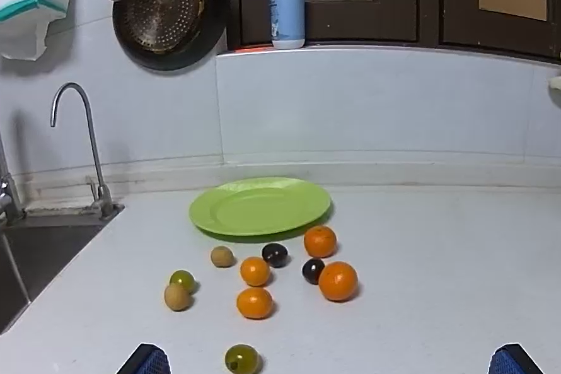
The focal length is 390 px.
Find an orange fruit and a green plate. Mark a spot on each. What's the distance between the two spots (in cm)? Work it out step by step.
Orange fruit: pixel (340, 282), depth ~ 38.2 cm
Green plate: pixel (245, 208), depth ~ 60.5 cm
Difference across the image ~ 16.7 cm
Depth difference = 60.5 - 38.2 = 22.3 cm
Total distance = sqrt(difference across the image**2 + depth difference**2) = sqrt(16.7**2 + 22.3**2) = 27.9 cm
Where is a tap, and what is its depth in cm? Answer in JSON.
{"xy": [3, 197], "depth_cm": 59.4}
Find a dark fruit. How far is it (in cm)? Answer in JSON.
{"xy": [311, 270], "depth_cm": 42.0}
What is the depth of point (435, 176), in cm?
70.0
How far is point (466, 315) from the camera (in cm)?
37.1
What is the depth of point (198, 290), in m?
0.42
